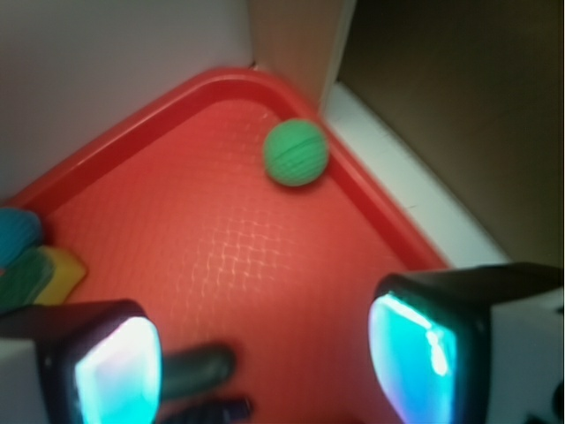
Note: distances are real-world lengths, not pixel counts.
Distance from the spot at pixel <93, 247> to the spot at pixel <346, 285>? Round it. They're about 7 inches apart.
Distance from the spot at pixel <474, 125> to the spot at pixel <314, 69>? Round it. They're about 4 inches apart.
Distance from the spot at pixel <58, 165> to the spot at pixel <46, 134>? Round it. They're about 1 inch apart.
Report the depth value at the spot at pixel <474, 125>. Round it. That's 6 inches.
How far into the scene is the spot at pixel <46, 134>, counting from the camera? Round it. Approximately 7 inches.
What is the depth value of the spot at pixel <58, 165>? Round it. 8 inches, roughly.
